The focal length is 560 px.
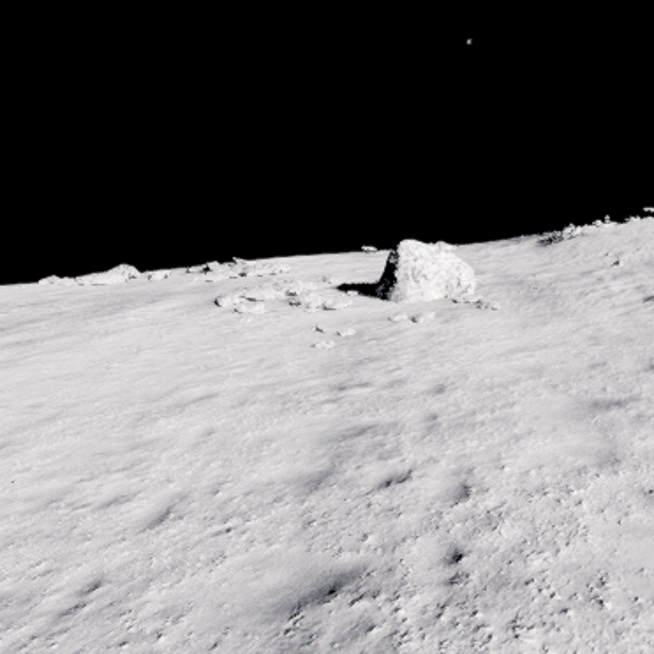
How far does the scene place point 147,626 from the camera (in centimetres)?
568

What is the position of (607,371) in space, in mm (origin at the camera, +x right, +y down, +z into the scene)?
(5575, 900, 10778)

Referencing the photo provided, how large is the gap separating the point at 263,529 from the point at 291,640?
215 centimetres

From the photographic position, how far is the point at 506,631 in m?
4.66

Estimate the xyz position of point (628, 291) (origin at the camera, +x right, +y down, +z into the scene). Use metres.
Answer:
(9.91, -1.11, 17.85)

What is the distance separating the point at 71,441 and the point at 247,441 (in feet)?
12.1

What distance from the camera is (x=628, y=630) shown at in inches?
173

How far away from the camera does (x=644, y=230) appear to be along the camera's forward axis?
28.2 metres

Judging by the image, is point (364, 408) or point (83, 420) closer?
point (364, 408)

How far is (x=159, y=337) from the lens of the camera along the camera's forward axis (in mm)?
18000

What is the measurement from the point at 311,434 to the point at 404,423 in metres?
1.66

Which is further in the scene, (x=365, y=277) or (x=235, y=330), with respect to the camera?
(x=365, y=277)

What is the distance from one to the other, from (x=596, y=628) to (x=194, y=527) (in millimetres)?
5007

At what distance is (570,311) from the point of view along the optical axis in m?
16.2

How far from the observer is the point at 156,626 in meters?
5.65

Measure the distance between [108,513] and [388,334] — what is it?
9.48 metres

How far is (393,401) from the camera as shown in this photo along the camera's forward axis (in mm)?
10970

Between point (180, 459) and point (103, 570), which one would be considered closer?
point (103, 570)

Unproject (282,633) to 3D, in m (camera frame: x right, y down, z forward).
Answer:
(-0.39, 2.87, 5.20)

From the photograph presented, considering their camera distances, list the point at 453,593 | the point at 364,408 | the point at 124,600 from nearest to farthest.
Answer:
the point at 453,593 → the point at 124,600 → the point at 364,408

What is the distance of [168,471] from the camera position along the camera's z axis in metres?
9.32

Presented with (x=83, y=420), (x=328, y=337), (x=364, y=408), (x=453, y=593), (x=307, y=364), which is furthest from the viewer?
(x=328, y=337)

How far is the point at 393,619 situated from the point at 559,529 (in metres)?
2.20
